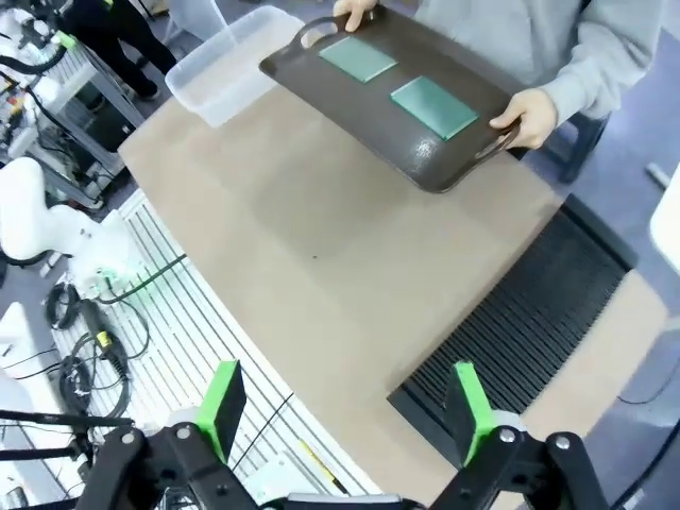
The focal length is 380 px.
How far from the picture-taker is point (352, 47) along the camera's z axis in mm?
583

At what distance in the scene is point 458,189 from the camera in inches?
26.36

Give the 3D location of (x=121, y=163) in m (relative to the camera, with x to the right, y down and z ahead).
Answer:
(-1.185, -0.557, 1.787)

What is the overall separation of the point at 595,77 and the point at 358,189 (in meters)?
0.468

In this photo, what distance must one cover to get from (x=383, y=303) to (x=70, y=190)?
1926 mm

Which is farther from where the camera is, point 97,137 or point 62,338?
point 97,137

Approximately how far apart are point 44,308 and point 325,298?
908mm

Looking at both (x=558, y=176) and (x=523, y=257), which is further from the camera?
(x=558, y=176)

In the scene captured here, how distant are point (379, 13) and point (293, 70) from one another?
0.213 m

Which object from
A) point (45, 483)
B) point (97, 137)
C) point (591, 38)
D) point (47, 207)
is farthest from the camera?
point (97, 137)

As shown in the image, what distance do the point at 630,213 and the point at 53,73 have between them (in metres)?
2.914

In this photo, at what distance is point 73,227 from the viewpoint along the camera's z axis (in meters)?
0.728

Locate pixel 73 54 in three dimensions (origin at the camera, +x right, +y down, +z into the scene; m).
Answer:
(-1.327, -1.053, 1.352)

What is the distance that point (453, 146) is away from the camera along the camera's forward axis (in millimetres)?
495

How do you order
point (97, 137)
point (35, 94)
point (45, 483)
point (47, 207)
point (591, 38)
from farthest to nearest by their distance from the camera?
point (97, 137), point (35, 94), point (45, 483), point (47, 207), point (591, 38)

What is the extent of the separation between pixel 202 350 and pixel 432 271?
0.532 metres

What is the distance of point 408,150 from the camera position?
50.1 cm

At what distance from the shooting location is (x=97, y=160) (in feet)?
5.554

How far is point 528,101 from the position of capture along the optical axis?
454 mm

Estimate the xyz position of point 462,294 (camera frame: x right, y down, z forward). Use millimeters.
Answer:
(207, 50, 614)

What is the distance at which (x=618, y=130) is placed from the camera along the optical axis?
5.037 ft

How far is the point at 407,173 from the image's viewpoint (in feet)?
1.588

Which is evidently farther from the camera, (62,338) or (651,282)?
(651,282)
